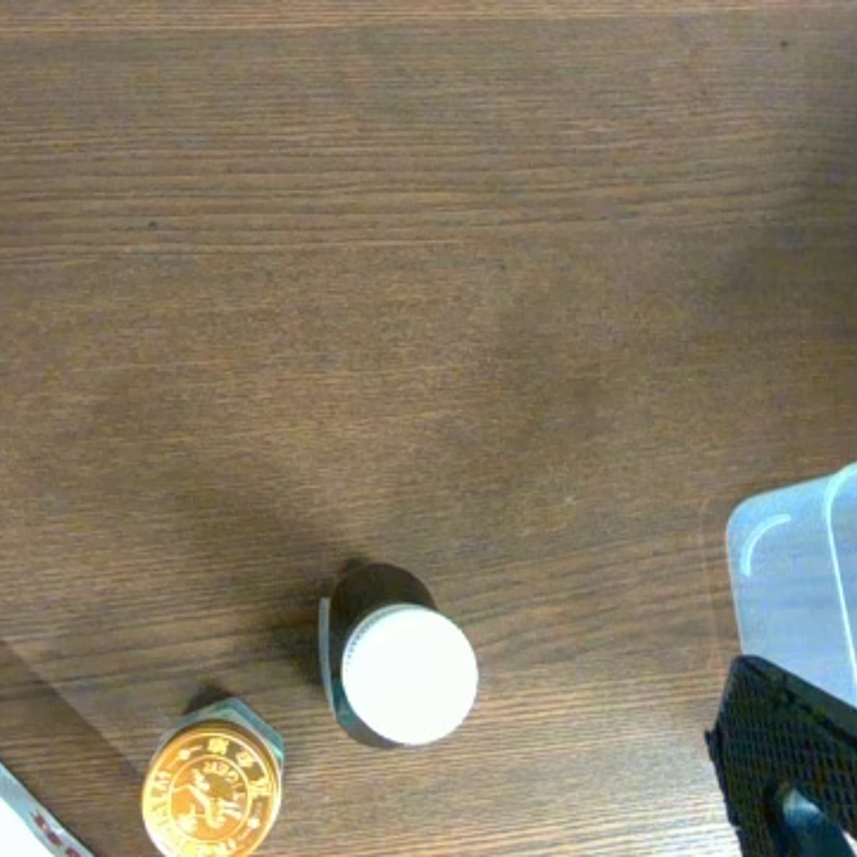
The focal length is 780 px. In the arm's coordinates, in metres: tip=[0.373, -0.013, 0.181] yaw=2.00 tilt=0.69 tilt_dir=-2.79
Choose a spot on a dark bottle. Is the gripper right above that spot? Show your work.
Dark bottle: at (401, 672)
Spot straight below the gripper: (312, 644)
Error right in the picture ≈ 0.018 m
Error up in the picture ≈ -0.002 m
Picture right, in the arm's axes = (cos(yaw), sin(yaw)) = (cos(2.00), sin(2.00)) = (-0.416, 0.909)
Picture up, in the arm's axes = (-sin(yaw), cos(yaw)) = (-0.909, -0.416)
Move = error right * picture right + error up * picture up = 0.018 * (-0.416, 0.909) + (-0.002) * (-0.909, -0.416) = (-0.006, 0.017) m
New position = tip + move = (0.373, -0.013) + (-0.006, 0.017) = (0.367, 0.004) m
Length of the move = sqrt((-0.006)^2 + 0.017^2) = 0.018 m
Lined up (within 0.02 m)? 0.018 < 0.02, so yes
